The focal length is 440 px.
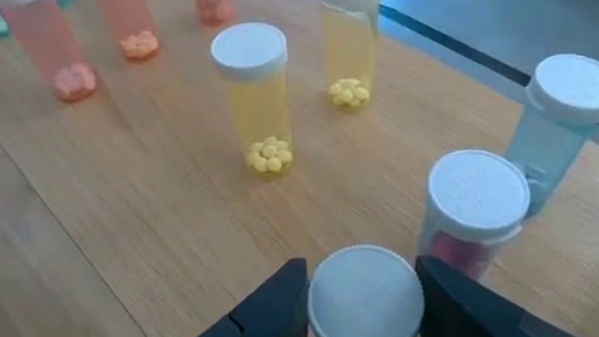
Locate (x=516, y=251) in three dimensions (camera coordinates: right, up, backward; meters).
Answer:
(0.085, -0.033, -0.166)

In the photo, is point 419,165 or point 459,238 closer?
point 459,238

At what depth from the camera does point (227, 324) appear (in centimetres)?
7.1

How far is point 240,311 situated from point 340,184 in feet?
0.411

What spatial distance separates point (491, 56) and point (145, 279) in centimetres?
195.5

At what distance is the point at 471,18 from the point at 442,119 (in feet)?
6.766

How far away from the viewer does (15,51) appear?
0.275m

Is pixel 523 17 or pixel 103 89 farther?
pixel 523 17

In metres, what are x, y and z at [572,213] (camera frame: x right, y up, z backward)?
(0.112, -0.018, -0.174)

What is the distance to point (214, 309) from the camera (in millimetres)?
161

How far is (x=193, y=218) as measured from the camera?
18.8 cm

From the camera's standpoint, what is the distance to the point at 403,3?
2.145 meters

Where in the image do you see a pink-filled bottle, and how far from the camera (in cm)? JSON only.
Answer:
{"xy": [475, 213], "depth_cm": 10.4}

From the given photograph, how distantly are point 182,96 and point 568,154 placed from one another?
0.596 ft

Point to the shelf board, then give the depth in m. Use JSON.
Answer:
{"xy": [126, 227], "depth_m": 0.187}

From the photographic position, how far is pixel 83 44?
0.901 ft

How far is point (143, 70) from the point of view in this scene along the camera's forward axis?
25.5 centimetres

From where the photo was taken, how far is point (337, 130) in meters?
0.216
